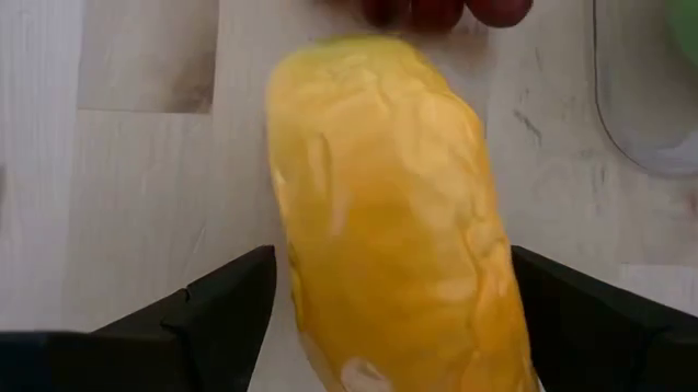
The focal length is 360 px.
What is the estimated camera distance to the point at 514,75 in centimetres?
12.1

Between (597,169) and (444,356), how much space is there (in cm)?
9.1

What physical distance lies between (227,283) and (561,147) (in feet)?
0.375

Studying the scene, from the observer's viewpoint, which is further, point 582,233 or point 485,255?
point 582,233

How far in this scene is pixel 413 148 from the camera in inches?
3.10

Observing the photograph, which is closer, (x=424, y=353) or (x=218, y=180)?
(x=424, y=353)

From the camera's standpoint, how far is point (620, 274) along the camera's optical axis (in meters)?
0.121

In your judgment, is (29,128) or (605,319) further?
(29,128)

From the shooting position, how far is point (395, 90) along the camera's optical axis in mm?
83

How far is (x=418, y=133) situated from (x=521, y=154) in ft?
0.196

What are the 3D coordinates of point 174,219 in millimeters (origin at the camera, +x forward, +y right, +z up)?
(121, -59, -8)

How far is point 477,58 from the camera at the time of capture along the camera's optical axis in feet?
0.399

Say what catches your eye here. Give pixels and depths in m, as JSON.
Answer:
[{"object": "yellow fruit", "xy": [395, 207], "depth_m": 0.077}]

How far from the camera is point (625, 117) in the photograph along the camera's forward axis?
0.121m

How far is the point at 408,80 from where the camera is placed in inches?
3.35

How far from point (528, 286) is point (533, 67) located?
7.7 cm

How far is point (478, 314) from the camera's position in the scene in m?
0.075

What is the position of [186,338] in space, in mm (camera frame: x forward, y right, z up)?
(60, -27, -24)
